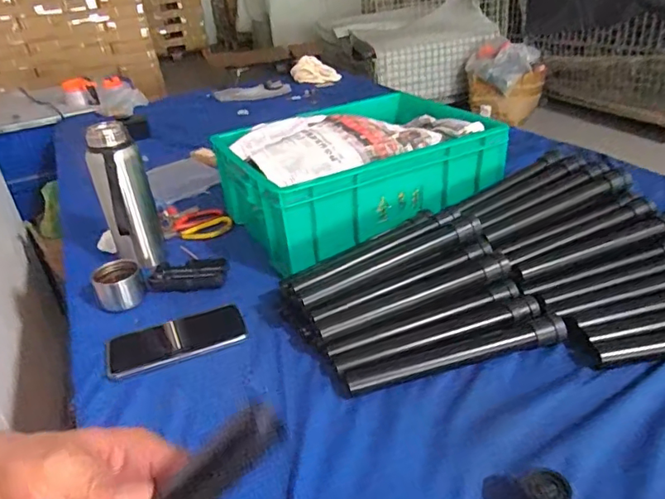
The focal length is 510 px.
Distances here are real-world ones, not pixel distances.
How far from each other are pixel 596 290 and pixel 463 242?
0.166 meters

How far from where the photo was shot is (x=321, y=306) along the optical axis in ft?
1.947

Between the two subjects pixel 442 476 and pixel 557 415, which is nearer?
pixel 442 476

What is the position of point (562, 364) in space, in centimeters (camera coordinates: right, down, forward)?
(24.2, 12.1, 54.1)

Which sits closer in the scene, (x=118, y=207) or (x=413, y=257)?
(x=413, y=257)

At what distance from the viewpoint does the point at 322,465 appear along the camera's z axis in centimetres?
45.7

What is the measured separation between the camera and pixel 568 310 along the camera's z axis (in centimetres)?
59.5

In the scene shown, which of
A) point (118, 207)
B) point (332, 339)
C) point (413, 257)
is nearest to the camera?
point (332, 339)

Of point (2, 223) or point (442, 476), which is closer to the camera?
point (442, 476)

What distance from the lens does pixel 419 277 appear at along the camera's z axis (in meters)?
0.628

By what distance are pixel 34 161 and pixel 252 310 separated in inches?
57.57

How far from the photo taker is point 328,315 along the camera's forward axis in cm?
59.5

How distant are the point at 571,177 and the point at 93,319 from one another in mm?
703

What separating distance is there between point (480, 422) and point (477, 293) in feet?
0.596

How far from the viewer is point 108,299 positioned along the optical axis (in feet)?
2.243

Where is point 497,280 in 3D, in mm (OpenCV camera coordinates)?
(202, 37, 628)

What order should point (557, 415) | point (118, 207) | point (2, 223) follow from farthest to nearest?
point (2, 223)
point (118, 207)
point (557, 415)

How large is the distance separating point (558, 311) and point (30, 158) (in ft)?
5.799

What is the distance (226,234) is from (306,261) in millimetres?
214

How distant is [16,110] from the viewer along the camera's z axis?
1.724 metres

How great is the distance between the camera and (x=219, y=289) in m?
0.727

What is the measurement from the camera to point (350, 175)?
69.4 centimetres

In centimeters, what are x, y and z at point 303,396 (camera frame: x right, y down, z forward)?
(-2.9, 15.1, 52.7)
